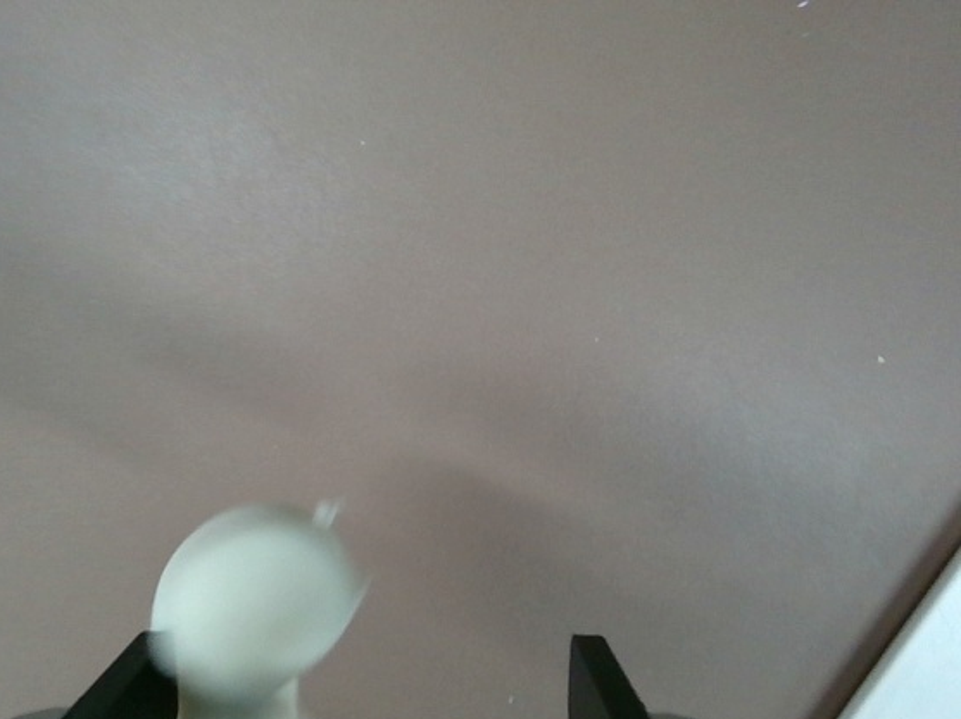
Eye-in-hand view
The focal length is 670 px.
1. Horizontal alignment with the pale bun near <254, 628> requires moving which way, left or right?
Left
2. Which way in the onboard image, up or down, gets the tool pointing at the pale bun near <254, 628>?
Up
